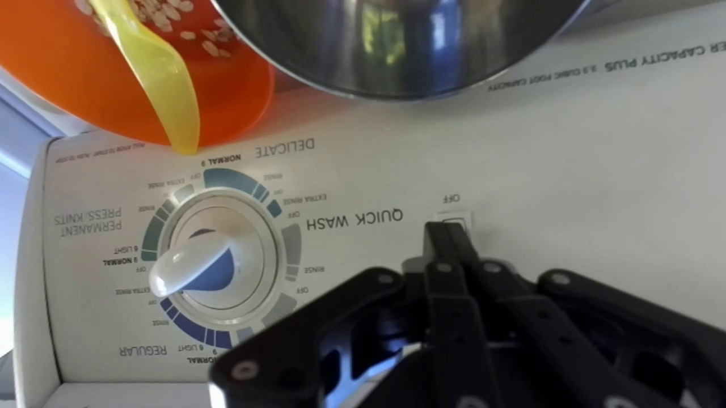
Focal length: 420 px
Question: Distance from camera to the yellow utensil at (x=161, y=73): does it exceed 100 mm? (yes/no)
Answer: yes

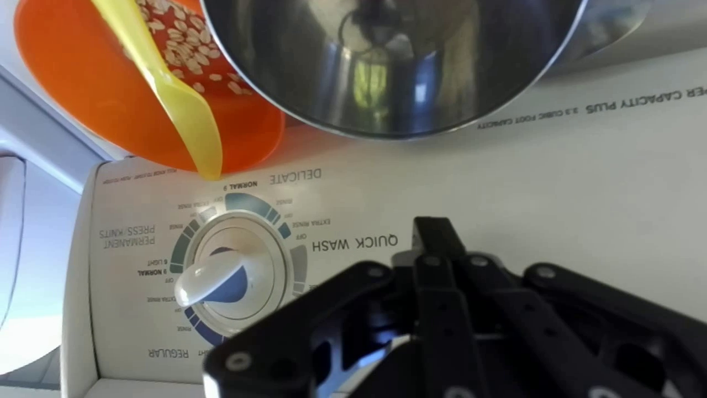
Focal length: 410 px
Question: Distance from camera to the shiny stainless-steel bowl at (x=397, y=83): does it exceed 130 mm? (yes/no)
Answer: yes

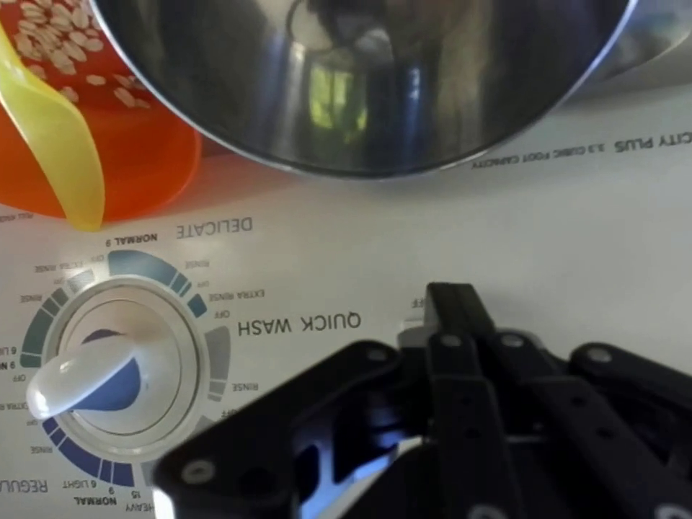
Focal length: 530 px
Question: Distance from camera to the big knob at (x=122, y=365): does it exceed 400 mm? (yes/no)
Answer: no

